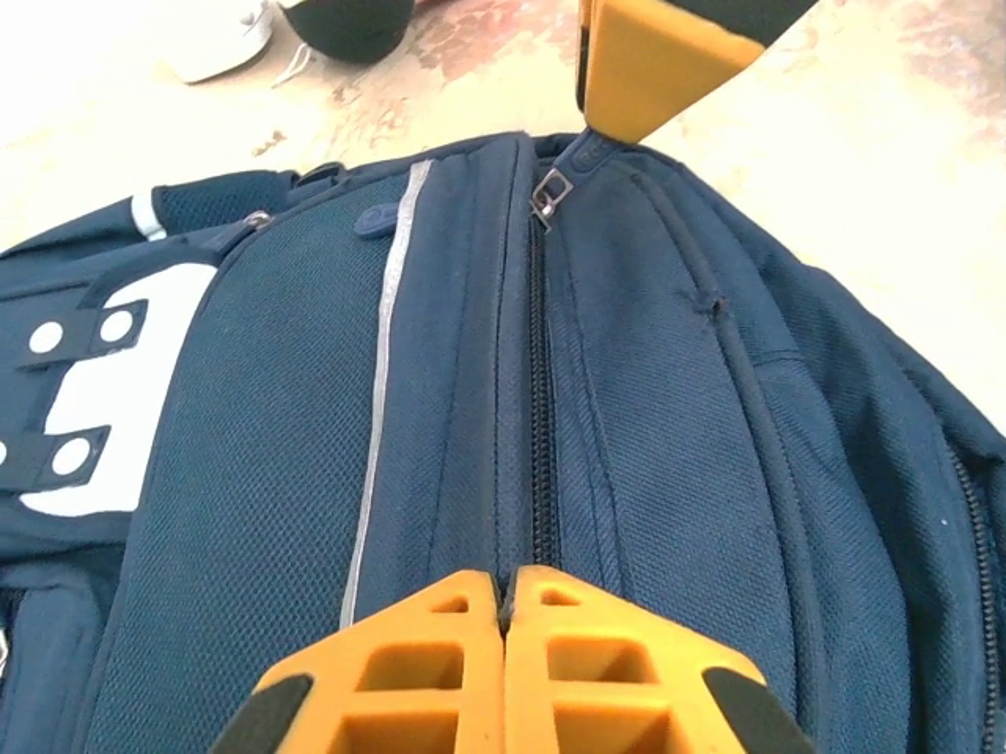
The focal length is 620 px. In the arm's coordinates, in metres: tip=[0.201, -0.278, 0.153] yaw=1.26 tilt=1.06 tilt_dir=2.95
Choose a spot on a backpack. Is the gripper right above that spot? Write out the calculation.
Backpack: pixel (316, 393)
Where the gripper would land: (601, 706)
Gap right in the picture: about -0.063 m
Gap up in the picture: about 0.067 m
Picture right, in the arm's axes = (cos(yaw), sin(yaw)) = (cos(1.26), sin(1.26)) = (0.306, 0.952)
Picture up, in the arm's axes = (-sin(yaw), cos(yaw)) = (-0.952, 0.306)
Move = gap right * picture right + gap up * picture up = -0.063 * (0.306, 0.952) + 0.067 * (-0.952, 0.306) = (-0.083, -0.039) m
Goal = tip + move = (0.201, -0.278) + (-0.083, -0.039) = (0.118, -0.317) m
Distance to move = sqrt((-0.083)^2 + (-0.039)^2) = 0.092 m
Lined up (within 0.02 m)? 0.092 >= 0.02, so no
